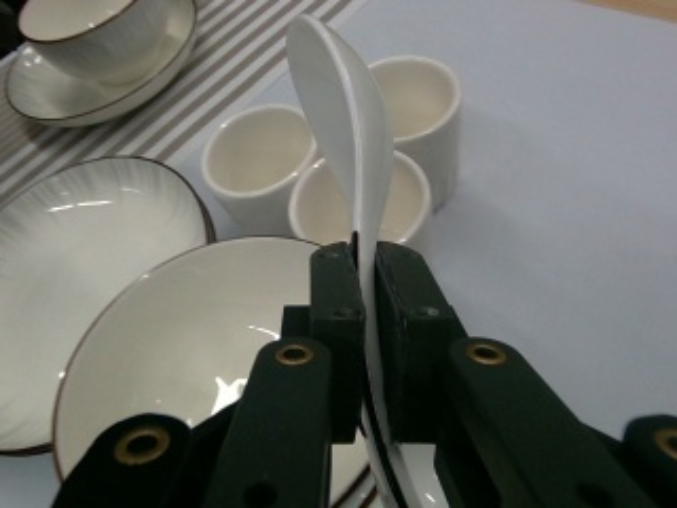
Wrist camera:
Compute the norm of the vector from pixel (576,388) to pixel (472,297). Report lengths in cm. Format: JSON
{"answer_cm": 6.3}
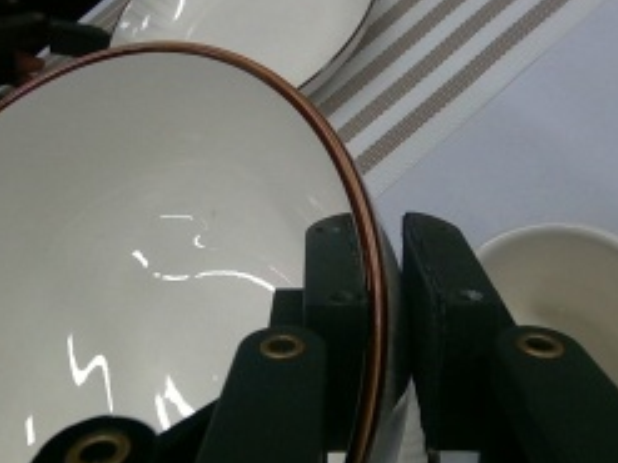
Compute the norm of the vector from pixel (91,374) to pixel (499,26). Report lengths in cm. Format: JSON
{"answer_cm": 25.0}
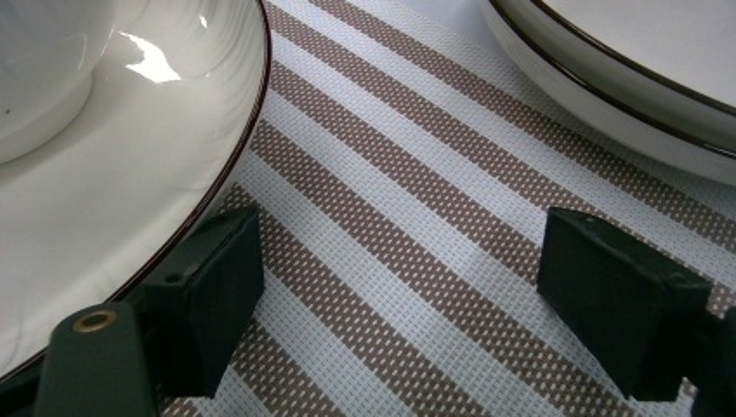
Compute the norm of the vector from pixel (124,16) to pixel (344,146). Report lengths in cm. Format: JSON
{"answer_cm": 10.1}
